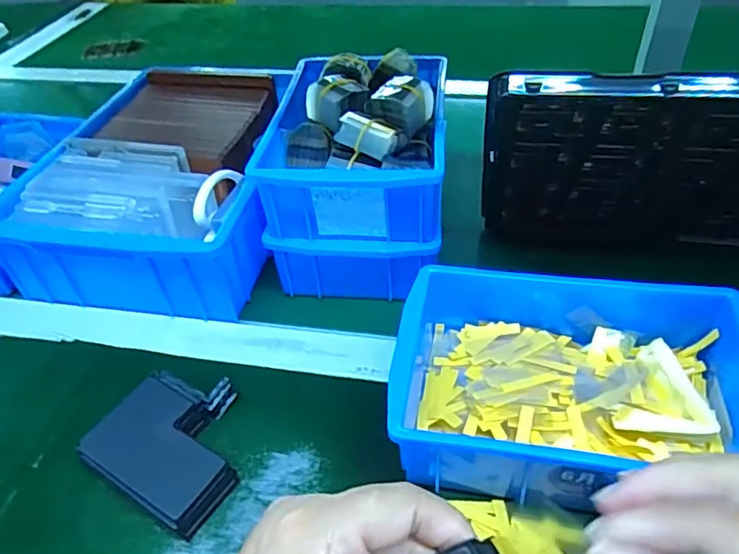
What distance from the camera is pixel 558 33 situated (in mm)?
1004

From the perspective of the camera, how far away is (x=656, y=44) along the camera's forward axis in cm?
63.8

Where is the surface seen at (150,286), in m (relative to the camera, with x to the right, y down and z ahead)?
(-0.168, 0.007, 0.441)

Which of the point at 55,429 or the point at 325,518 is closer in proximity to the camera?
the point at 325,518

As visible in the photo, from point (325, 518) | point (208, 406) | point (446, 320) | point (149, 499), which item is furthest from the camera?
point (446, 320)

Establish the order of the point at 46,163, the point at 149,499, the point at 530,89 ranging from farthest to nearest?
the point at 46,163 > the point at 149,499 > the point at 530,89

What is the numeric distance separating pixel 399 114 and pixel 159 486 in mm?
295

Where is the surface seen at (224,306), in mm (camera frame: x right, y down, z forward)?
(-110, 23, 436)

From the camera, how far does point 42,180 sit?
0.48m

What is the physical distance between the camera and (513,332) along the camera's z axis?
392 mm

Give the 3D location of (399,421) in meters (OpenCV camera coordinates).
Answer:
(0.016, 0.076, 0.303)

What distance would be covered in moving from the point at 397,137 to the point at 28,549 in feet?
1.13

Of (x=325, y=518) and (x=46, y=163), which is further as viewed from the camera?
(x=46, y=163)

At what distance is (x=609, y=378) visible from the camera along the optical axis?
1.188 ft

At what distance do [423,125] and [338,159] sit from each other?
0.08 meters

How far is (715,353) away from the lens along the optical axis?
14.10 inches

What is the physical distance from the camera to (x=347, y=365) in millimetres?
411

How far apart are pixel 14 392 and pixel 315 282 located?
229 millimetres

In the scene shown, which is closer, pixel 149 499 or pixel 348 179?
pixel 149 499

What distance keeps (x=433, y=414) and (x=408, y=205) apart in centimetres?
13.9

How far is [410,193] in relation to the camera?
1.259 ft

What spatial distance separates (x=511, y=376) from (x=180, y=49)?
2.590 feet

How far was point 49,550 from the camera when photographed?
1.063 feet
